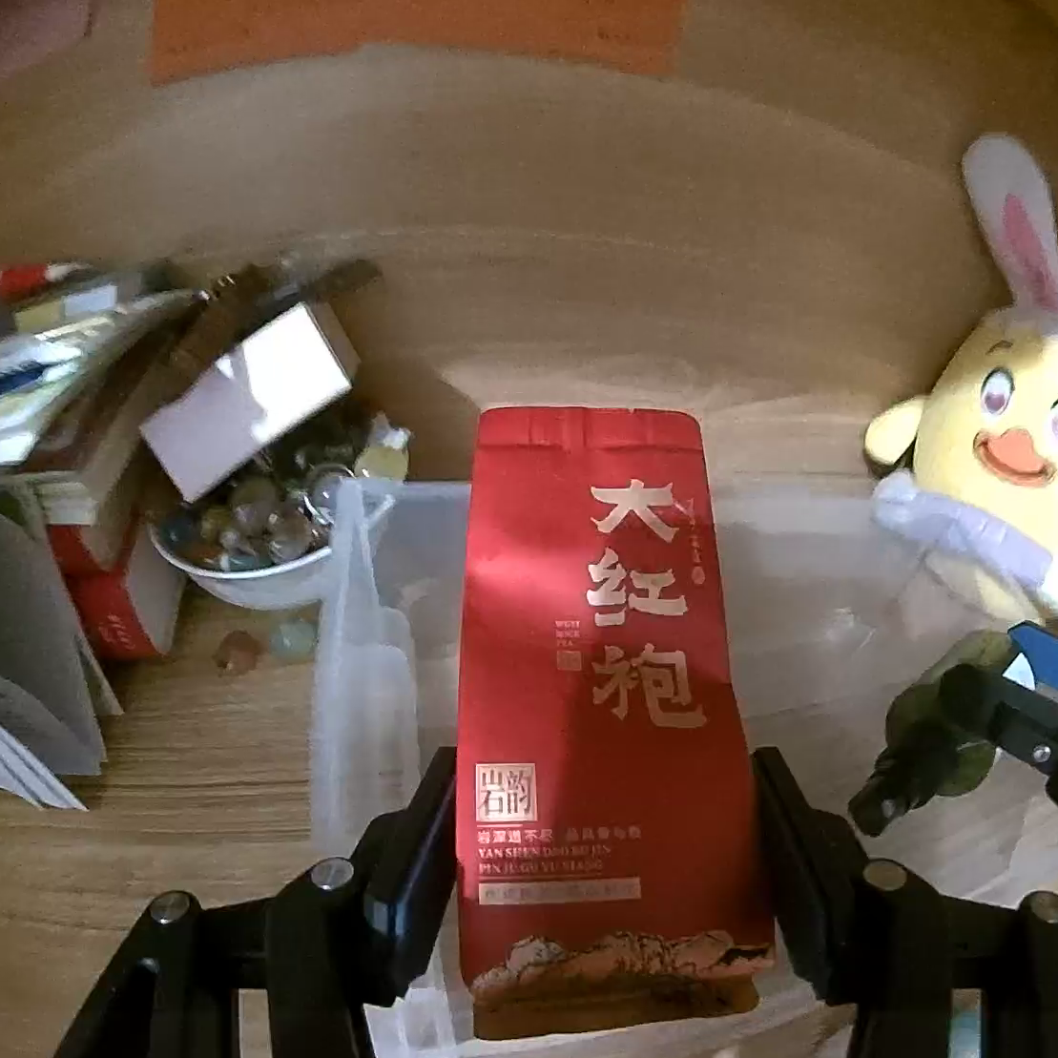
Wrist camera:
Is the red tea pouch's pixel column index in the image lower than the yellow chick plush's?
Answer:
yes
If only the left half of the picture were kept, would the yellow chick plush be cropped out?
Answer:
yes
Would it be a mistake to say the red tea pouch is farther from the camera than the yellow chick plush?
Answer:
yes
